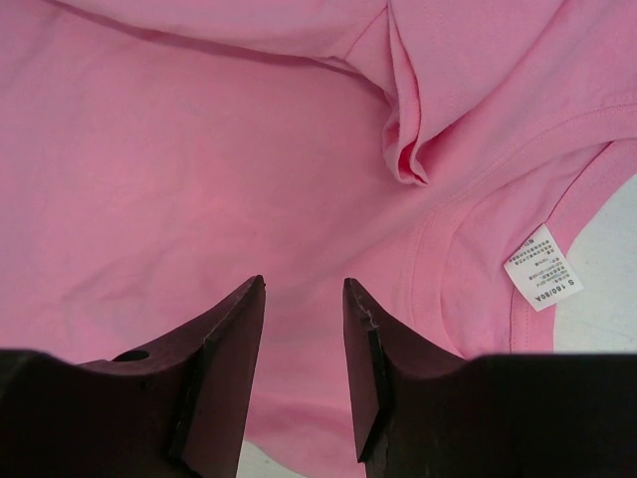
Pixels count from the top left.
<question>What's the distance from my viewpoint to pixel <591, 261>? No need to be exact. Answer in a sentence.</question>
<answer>The range from the camera to pixel <591, 261> is 23 centimeters.</answer>
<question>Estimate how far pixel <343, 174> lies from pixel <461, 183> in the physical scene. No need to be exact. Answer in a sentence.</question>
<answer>From pixel <461, 183> to pixel <343, 174> it is 7 centimeters.</answer>
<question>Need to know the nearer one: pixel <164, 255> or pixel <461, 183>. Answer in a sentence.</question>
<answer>Out of pixel <164, 255> and pixel <461, 183>, closest to the camera is pixel <461, 183>.</answer>
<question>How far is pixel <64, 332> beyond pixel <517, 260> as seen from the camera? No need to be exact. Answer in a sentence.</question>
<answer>Measured from the camera, pixel <64, 332> sits behind pixel <517, 260> by 4 centimeters.</answer>
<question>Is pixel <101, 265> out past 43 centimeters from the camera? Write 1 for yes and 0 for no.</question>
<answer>0</answer>
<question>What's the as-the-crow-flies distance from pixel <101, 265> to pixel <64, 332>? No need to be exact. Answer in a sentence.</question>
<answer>Pixel <101, 265> and pixel <64, 332> are 6 centimeters apart.</answer>
